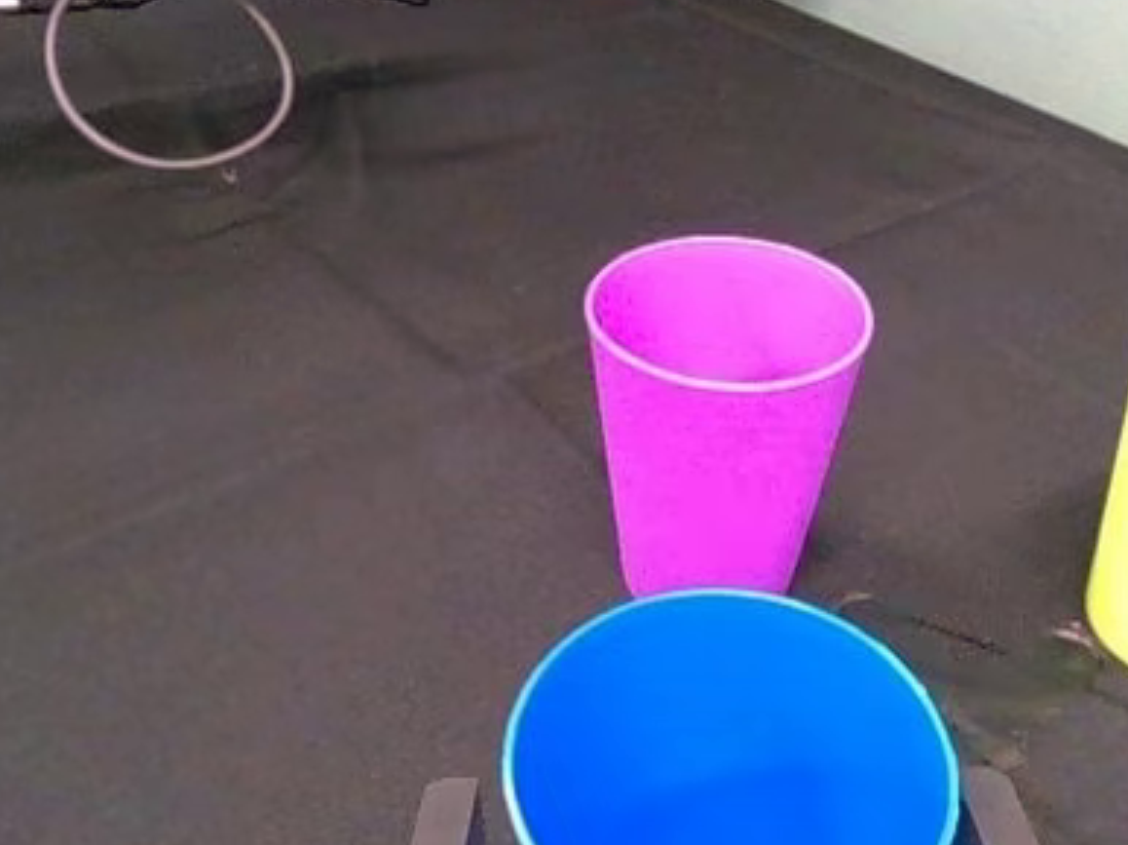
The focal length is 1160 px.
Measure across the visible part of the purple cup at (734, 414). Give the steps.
Real size ≈ 5.4 cm
Edge pixels: (599, 418), (845, 412)
Size in the image = sqrt((845 - 599)^2 + (418 - 412)^2) = 246 px
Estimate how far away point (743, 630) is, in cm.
17.9
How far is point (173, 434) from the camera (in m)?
0.34
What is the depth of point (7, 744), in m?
0.26
